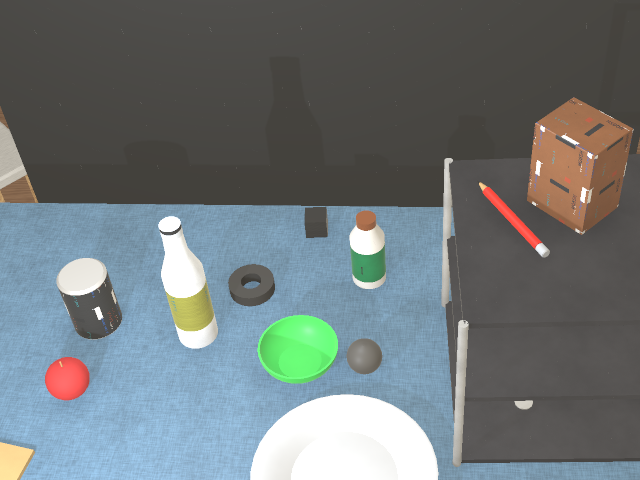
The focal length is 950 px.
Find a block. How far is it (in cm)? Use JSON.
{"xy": [316, 222], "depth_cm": 153.8}
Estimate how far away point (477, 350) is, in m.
1.192
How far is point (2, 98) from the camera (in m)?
1.725
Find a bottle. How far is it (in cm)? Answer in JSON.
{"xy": [186, 288], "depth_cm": 132.5}
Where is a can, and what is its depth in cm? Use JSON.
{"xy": [89, 298], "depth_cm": 137.8}
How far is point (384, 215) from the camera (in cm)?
158.7
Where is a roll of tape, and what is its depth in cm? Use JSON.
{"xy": [253, 293], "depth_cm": 146.2}
